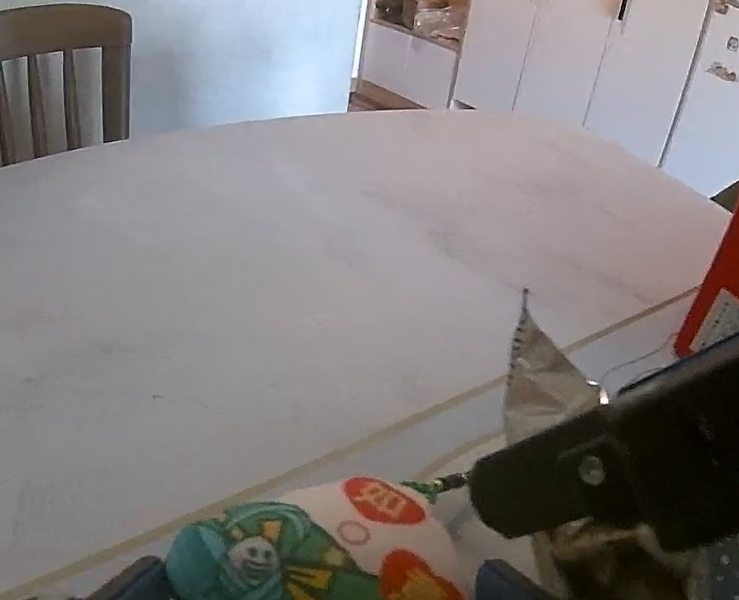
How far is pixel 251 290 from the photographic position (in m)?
0.283

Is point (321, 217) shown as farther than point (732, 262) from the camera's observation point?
Yes

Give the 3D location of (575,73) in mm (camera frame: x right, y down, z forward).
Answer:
(754, -859, 2161)

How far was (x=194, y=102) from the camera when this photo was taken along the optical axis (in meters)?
1.134

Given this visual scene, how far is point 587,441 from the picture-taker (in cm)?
10.0

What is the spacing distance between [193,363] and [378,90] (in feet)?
9.764

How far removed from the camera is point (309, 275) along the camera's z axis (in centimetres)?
30.0

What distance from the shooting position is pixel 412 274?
0.316m

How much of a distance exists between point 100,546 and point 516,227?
0.298 m

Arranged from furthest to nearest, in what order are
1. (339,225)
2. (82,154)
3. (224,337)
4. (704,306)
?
1. (82,154)
2. (339,225)
3. (704,306)
4. (224,337)

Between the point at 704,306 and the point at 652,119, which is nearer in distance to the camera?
the point at 704,306

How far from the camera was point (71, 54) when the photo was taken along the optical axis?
32.68 inches

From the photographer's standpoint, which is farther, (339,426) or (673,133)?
(673,133)

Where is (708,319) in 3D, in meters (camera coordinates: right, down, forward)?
(0.166, 0.003, 0.280)

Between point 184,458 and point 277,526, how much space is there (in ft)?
0.252

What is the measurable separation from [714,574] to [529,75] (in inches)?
94.72

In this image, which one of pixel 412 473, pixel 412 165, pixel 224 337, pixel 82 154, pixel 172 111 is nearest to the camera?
pixel 412 473

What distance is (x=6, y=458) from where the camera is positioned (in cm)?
18.6

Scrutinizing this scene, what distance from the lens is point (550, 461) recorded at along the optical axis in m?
0.109

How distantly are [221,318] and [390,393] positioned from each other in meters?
0.079

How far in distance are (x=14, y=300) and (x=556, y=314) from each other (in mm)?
258

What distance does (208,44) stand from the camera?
3.564ft

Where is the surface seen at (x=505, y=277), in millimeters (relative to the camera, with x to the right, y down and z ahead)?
(71, -13, 330)
